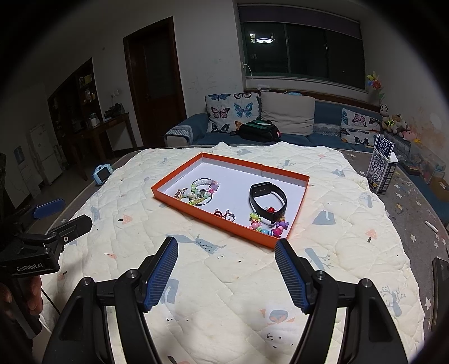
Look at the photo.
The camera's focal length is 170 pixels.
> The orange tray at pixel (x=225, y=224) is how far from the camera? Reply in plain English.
The depth of the orange tray at pixel (x=225, y=224) is 27.3 centimetres.
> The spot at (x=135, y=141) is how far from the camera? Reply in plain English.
The depth of the spot at (x=135, y=141) is 248.2 centimetres.
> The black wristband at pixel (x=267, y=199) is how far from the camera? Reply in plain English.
The depth of the black wristband at pixel (x=267, y=199) is 33.8 centimetres.
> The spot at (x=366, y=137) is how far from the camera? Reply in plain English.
The depth of the spot at (x=366, y=137) is 137.8 centimetres.
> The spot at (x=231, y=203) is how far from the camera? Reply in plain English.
The depth of the spot at (x=231, y=203) is 34.1 centimetres.
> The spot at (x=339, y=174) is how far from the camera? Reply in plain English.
The depth of the spot at (x=339, y=174) is 37.7 centimetres.
